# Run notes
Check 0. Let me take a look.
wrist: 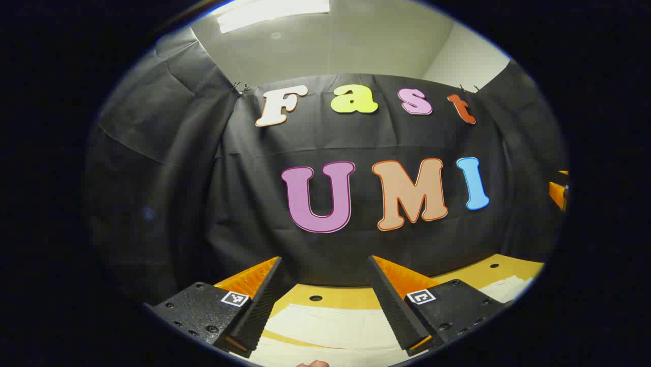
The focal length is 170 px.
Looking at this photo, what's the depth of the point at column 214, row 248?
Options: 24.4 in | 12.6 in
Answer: 24.4 in
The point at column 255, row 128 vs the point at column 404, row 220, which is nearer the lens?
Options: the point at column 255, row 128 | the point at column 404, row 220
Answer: the point at column 404, row 220
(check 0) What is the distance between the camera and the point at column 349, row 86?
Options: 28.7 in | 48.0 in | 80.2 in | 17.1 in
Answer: 28.7 in
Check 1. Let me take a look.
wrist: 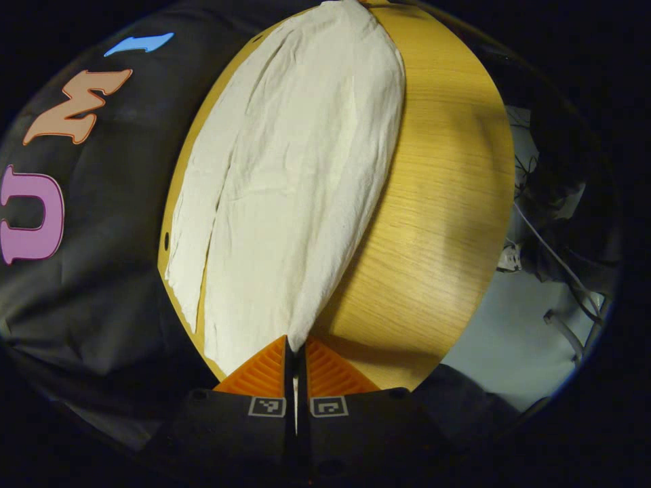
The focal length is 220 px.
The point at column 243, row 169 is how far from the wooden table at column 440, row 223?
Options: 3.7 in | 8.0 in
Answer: 8.0 in
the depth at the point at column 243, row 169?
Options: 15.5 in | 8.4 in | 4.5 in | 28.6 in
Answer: 8.4 in
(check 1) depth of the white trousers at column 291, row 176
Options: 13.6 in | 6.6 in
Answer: 6.6 in
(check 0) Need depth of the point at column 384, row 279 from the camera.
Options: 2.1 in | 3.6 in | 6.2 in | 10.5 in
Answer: 3.6 in
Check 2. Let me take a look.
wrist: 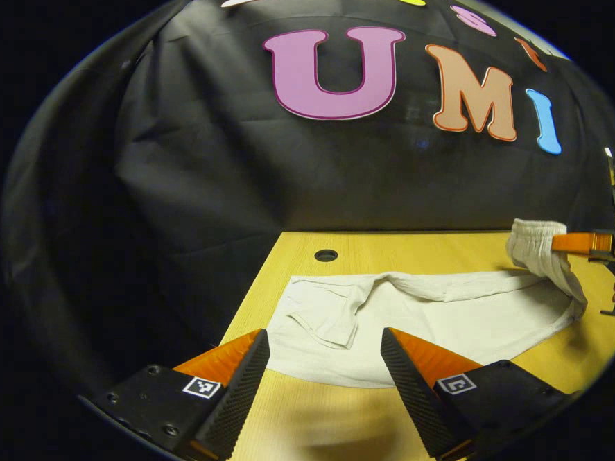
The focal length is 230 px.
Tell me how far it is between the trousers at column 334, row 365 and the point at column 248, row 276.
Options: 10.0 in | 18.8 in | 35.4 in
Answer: 18.8 in
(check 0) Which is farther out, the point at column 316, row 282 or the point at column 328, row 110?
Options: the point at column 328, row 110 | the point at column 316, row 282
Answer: the point at column 328, row 110
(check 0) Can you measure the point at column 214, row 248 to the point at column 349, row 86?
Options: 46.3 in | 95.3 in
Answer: 46.3 in
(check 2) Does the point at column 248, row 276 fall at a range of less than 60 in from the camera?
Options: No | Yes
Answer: Yes
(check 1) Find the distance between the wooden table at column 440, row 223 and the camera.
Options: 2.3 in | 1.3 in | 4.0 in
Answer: 4.0 in
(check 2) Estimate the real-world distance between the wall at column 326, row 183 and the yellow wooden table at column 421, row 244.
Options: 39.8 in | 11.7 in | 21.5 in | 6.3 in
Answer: 11.7 in
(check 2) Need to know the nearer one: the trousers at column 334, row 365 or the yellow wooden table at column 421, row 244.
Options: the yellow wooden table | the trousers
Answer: the trousers
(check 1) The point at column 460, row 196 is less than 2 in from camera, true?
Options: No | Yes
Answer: No
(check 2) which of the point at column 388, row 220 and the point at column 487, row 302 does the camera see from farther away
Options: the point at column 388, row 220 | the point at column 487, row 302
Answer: the point at column 388, row 220
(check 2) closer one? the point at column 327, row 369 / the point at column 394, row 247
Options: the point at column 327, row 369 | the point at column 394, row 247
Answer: the point at column 327, row 369
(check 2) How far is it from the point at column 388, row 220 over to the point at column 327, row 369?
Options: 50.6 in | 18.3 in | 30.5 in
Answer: 18.3 in
